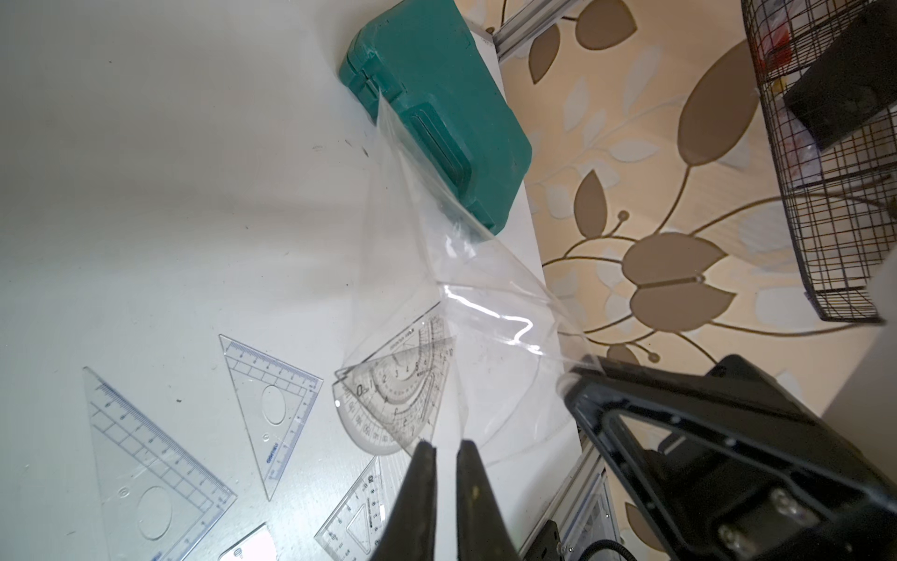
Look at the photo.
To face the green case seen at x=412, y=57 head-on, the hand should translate 35 millimetres left and 134 millimetres up.
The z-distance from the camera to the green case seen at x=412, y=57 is 317 millimetres.
